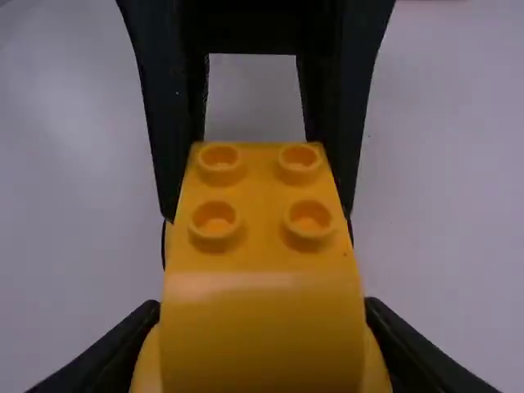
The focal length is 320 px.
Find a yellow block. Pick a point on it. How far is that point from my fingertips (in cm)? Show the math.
Where the fingertips would meet: pixel (265, 318), depth ≈ 9.5 cm
Yellow block: pixel (263, 309), depth ≈ 5.0 cm
Forward = object depth - fingertip depth = 5.0 - 9.5 = -4.5 cm
Right of the fingertips ≈ -0.1 cm
Down from the fingertips ≈ -1.8 cm
Straight-line distance = √(forward² + right² + down²) = √((-4.5)² + (-0.1)² + (-1.8)²) = 4.8 cm
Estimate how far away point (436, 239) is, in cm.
13.1
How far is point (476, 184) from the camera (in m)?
0.15
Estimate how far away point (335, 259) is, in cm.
5.4
